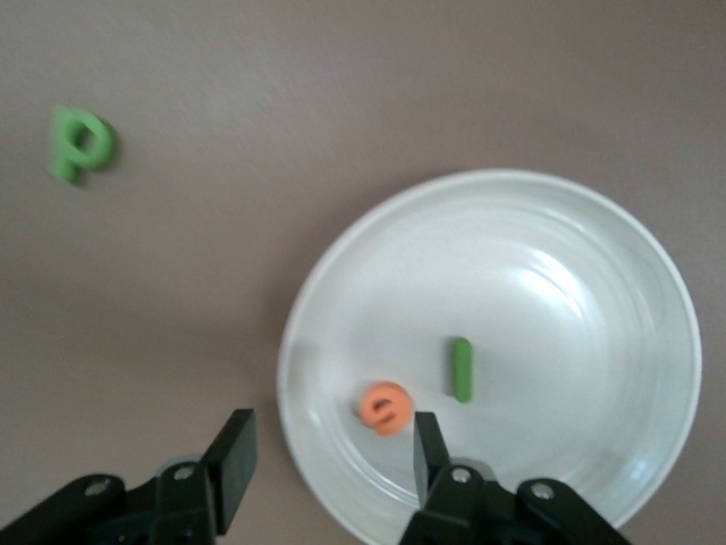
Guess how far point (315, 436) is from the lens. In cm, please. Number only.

21.8

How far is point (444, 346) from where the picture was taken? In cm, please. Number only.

22.1

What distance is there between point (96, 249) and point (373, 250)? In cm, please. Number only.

13.8

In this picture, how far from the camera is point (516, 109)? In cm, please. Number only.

21.2

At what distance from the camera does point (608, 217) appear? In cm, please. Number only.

19.9

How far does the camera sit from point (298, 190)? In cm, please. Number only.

21.5

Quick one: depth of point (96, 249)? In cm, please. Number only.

21.6

